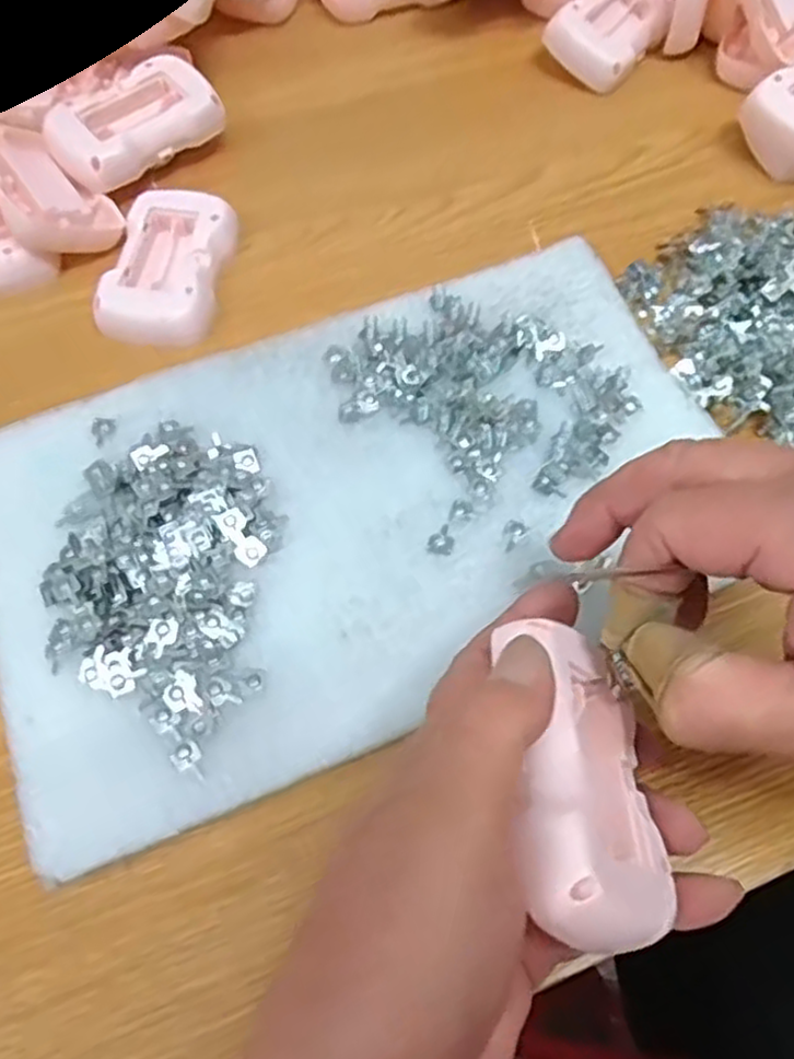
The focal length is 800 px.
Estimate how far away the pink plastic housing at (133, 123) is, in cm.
41.0
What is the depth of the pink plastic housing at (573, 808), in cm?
21.7
